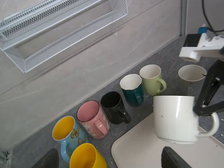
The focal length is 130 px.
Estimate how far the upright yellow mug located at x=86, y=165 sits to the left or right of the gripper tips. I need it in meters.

0.074 m to the left

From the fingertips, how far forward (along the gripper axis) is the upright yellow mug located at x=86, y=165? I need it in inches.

Approx. 7.6 in

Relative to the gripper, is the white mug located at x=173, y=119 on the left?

No

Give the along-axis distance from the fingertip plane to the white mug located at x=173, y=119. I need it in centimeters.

Approx. 11.5 cm

